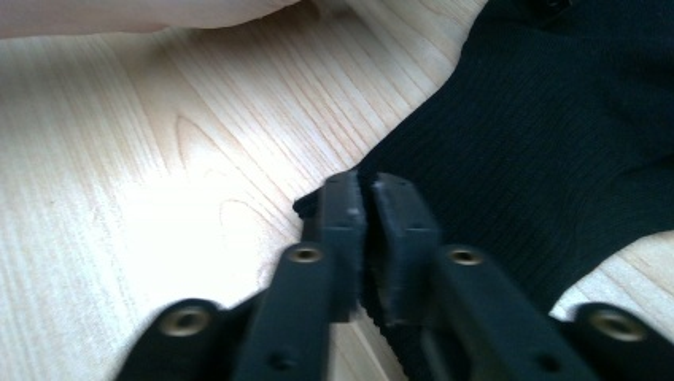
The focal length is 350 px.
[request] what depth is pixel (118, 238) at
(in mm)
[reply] It's about 125mm away.
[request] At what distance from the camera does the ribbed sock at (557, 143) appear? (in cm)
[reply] 12.0cm.
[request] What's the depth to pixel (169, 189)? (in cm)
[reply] Roughly 13.2cm.
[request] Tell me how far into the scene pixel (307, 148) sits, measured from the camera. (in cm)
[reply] 13.7cm from the camera.
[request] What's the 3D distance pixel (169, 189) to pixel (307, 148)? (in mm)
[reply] The distance is about 56mm.
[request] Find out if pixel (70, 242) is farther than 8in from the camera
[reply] No
